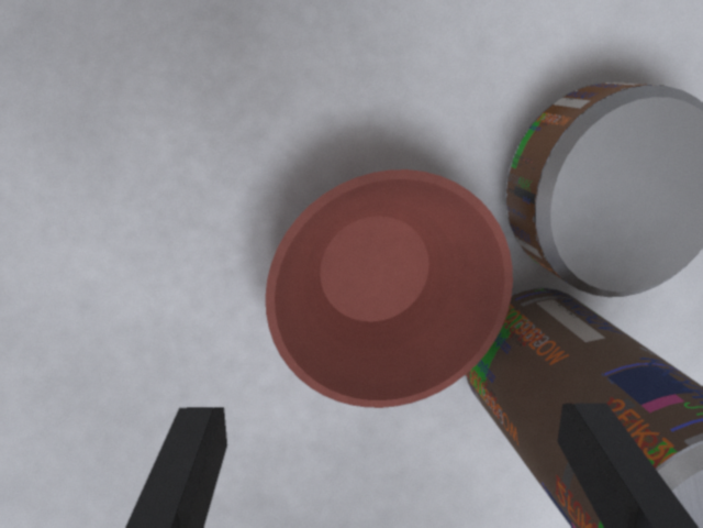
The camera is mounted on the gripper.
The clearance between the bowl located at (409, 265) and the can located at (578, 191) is 1.4 cm.
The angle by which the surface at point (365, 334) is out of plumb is 37 degrees.
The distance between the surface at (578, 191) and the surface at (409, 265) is 7.4 cm.
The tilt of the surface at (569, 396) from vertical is 0 degrees.
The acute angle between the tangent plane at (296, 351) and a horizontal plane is 57 degrees.
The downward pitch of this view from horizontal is 68 degrees.
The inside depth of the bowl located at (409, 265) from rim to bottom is 3.0 cm.
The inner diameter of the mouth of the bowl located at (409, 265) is 9.0 cm.
